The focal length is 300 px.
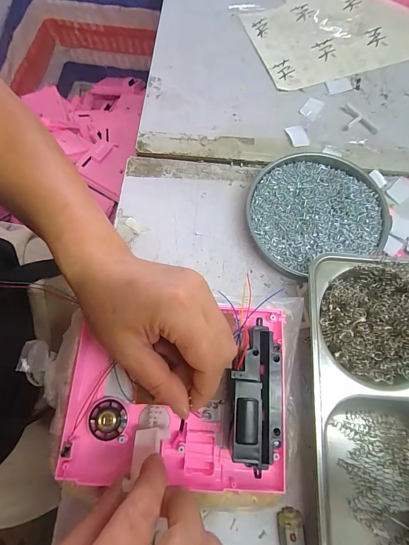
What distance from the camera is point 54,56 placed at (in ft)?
3.589

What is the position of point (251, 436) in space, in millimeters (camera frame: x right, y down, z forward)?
(31, 108, 200)

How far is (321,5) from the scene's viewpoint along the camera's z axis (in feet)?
1.326

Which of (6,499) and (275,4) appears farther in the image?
(275,4)

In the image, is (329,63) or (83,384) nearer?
(83,384)

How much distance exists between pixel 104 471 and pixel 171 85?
404mm

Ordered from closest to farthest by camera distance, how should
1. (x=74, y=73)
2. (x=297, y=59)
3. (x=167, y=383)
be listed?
1. (x=167, y=383)
2. (x=297, y=59)
3. (x=74, y=73)

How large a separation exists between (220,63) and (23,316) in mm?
386

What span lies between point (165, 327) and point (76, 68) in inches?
51.89

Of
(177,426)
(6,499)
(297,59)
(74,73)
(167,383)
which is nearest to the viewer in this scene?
(167,383)

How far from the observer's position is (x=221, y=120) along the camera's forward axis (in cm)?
35.3

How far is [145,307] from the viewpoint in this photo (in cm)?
18.0

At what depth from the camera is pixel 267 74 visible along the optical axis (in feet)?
1.240

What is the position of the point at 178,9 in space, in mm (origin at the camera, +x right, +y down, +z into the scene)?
(-35, -356, 408)

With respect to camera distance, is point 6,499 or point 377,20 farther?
point 377,20

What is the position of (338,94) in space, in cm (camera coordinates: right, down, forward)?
(16.3, -21.7, 36.6)

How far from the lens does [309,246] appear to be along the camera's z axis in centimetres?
29.8

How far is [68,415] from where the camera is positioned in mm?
229

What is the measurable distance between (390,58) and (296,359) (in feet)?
1.302

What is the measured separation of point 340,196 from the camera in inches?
12.18

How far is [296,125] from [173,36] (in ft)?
0.677

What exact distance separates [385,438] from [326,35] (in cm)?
46.8

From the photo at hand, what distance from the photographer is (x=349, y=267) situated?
0.264 m
